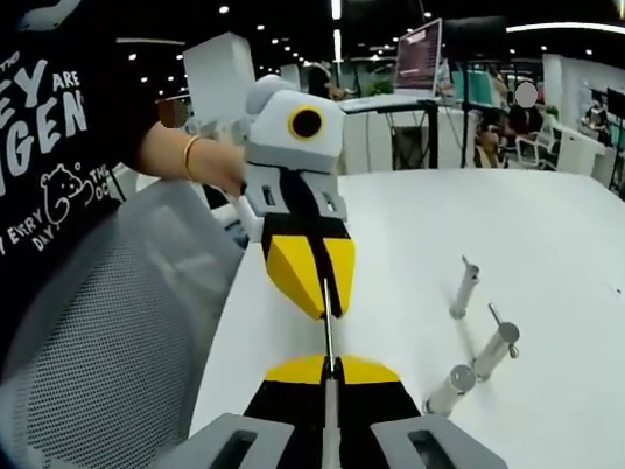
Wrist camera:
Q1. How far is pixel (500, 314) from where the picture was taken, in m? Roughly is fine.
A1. 0.20 metres

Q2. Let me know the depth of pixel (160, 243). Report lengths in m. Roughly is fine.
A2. 0.26 metres

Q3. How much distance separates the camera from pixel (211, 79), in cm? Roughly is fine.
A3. 326 centimetres

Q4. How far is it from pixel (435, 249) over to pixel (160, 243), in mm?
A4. 359 millimetres

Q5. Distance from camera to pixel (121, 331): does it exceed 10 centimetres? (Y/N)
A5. Y

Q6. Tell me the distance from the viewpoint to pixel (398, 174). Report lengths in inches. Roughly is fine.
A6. 22 inches

